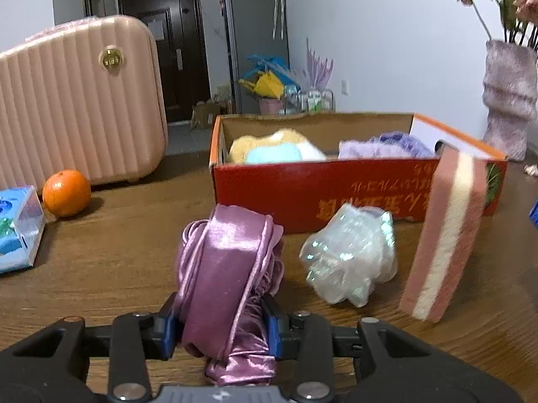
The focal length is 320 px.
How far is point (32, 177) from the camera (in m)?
0.397
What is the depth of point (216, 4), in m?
3.745
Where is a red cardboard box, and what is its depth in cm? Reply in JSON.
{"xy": [308, 190], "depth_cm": 25.6}
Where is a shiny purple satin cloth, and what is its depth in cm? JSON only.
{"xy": [224, 270], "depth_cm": 10.9}
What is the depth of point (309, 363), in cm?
7.2
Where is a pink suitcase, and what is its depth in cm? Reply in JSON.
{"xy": [64, 102], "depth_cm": 35.5}
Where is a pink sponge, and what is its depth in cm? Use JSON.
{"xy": [447, 231], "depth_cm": 14.0}
